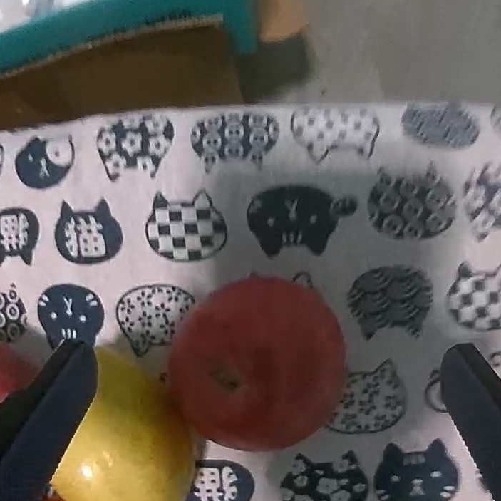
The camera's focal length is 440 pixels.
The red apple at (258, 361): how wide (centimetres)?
6.7
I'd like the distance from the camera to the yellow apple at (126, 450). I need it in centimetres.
14.3
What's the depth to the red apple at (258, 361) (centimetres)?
14.6
